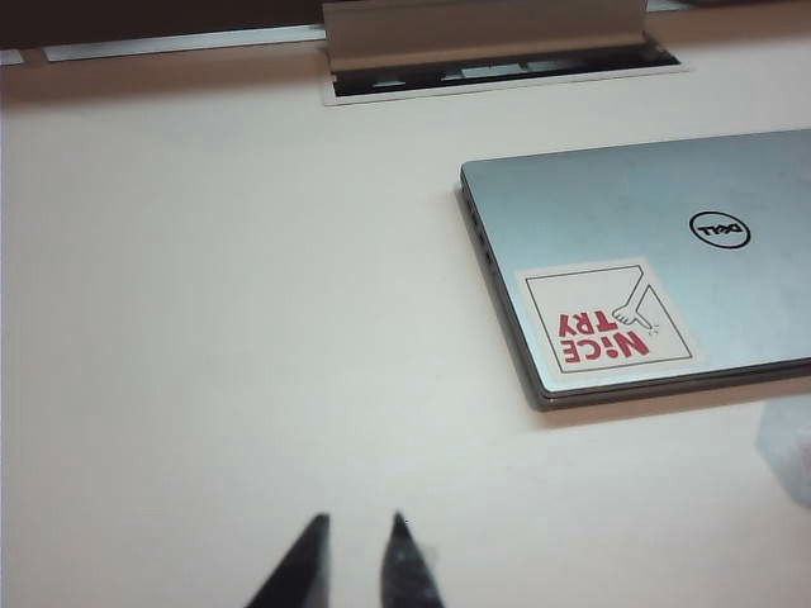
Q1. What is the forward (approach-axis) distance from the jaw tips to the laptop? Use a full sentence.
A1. Counting only the direction the gripper points, the laptop is ahead of the jaw tips by 11.1 inches.

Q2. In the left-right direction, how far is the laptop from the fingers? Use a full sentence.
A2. The lateral shift required before the jaws line up with the laptop is 6.3 inches right.

